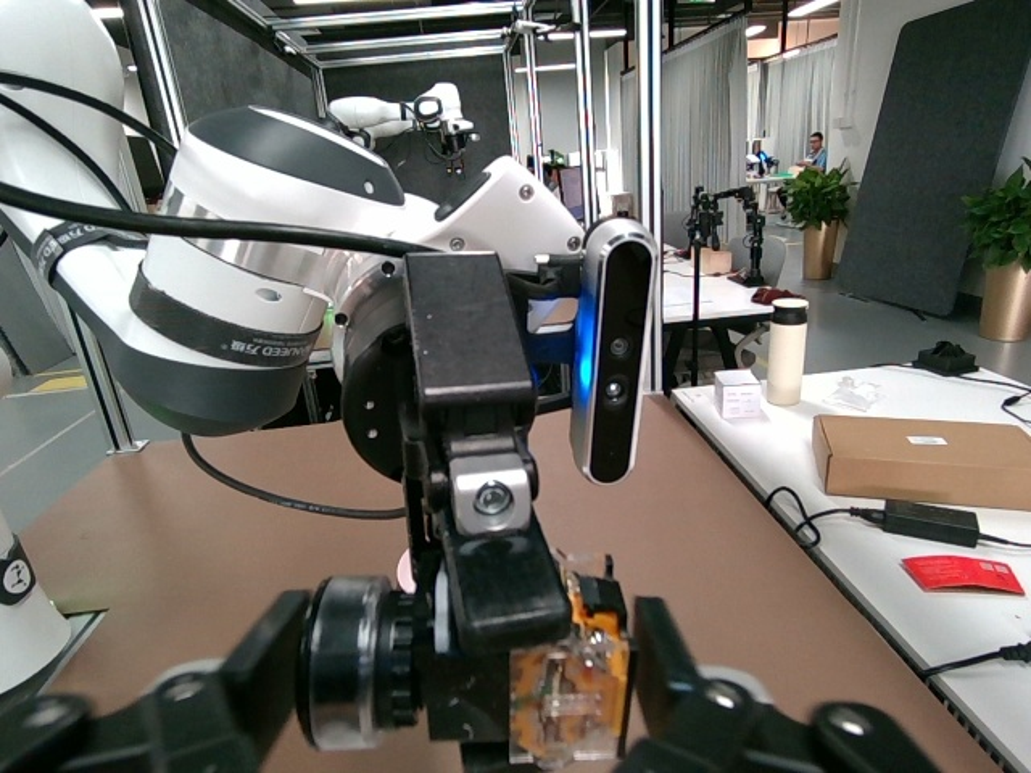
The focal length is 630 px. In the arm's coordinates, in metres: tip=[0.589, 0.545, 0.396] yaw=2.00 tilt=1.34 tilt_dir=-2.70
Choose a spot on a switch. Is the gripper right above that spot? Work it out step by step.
Switch: pixel (571, 686)
Spot straight below the gripper: (478, 616)
Gap right in the picture ≈ 0.022 m
Gap up in the picture ≈ -0.012 m
Picture right, in the arm's axes = (cos(yaw), sin(yaw)) = (cos(2.00), sin(2.00)) = (-0.416, 0.909)
Picture up, in the arm's axes = (-sin(yaw), cos(yaw)) = (-0.909, -0.416)
Move = gap right × picture right + gap up × picture up = 0.022 × (-0.416, 0.909) + (-0.012) × (-0.909, -0.416) = (0.002, 0.025) m
New position = tip + move = (0.589, 0.545) + (0.002, 0.025) = (0.591, 0.570) m
Distance to move = √(0.002² + 0.025²) = 0.025 m
Lined up (within 0.02 m)? 0.025 ≥ 0.02, so no
